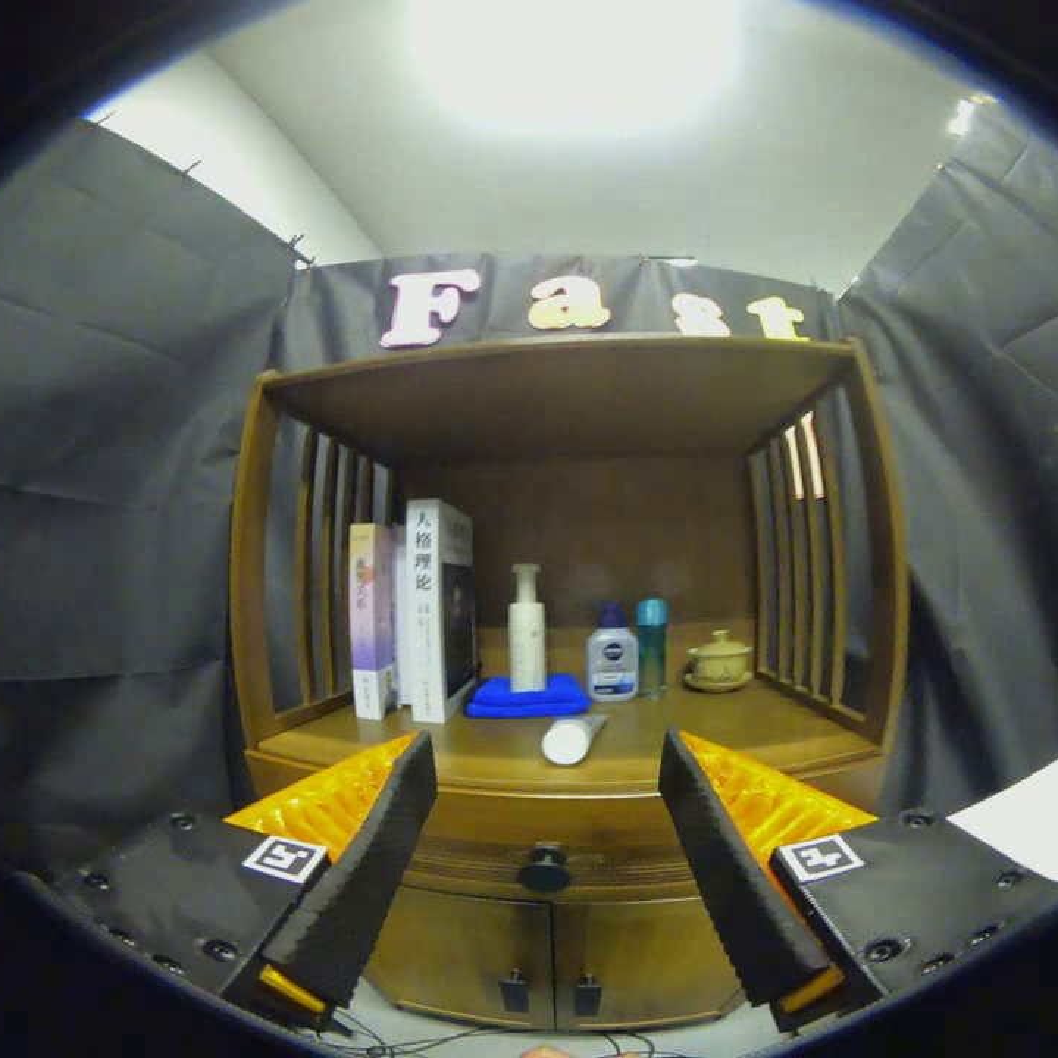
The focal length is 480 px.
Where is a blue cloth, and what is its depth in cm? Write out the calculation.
Location: (562, 700)
Endpoints: (470, 699), (586, 692)
Size in the image = √((586 - 470)² + (699 - 692)²) = 116 px
Real size ≈ 12.7 cm
Depth = focal length × real size / size in the image = 480 × 12.7 / 116 = 52.6 cm
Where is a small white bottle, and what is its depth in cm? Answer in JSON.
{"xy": [613, 641], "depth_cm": 54.7}
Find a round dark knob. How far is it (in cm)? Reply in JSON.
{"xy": [541, 876], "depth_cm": 27.9}
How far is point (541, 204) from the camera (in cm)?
212.9
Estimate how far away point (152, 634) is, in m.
0.649
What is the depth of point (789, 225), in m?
1.908
